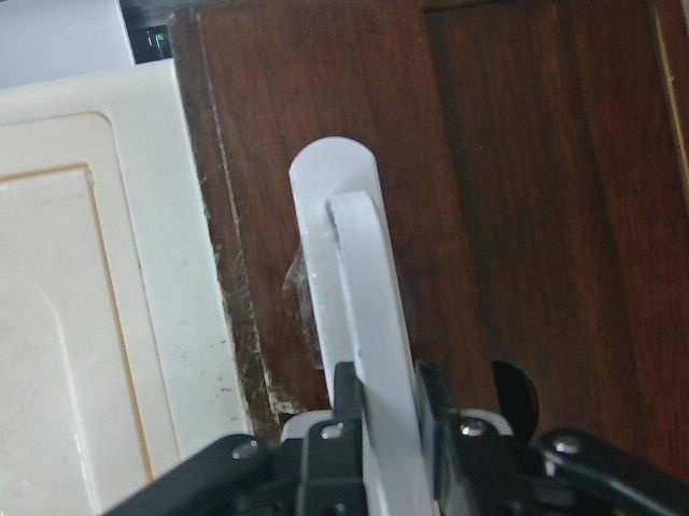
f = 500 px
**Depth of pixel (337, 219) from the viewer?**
14.5 cm

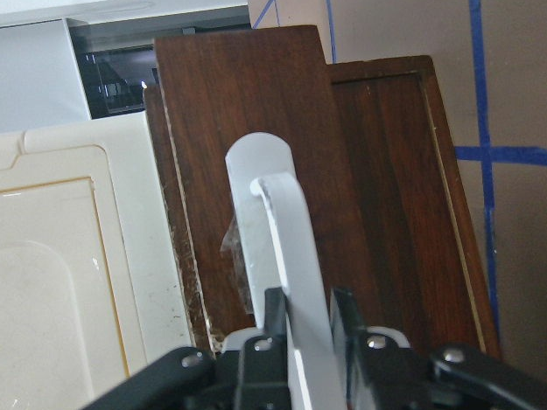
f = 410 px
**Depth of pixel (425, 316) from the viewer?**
27.4 cm

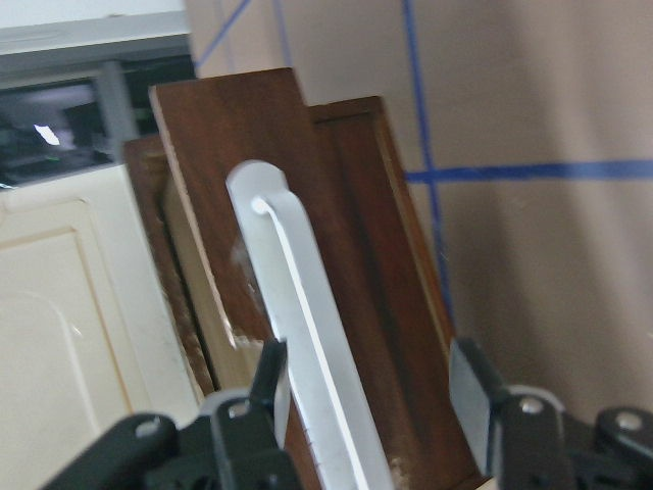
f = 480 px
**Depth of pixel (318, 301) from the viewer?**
21.5 cm

